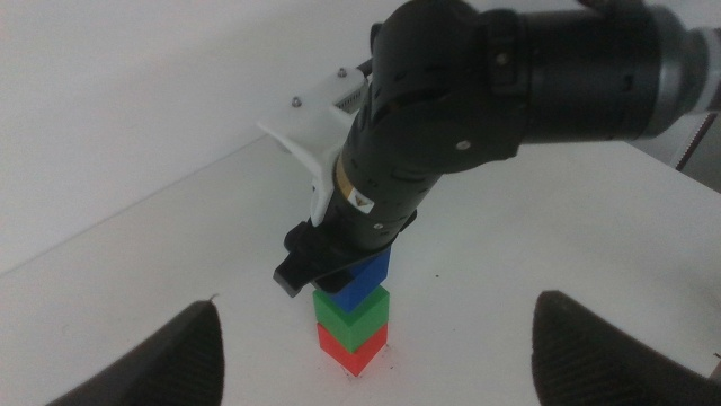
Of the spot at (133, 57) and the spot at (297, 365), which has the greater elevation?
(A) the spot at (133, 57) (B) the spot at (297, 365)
A
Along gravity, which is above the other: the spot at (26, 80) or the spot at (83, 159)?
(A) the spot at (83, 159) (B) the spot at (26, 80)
B
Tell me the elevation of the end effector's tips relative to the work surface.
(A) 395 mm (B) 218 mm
A
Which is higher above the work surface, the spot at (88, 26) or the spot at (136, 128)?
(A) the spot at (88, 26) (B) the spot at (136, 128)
A
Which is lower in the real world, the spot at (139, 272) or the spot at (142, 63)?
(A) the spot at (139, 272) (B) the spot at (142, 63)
A
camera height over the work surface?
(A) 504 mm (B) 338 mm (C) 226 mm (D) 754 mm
A
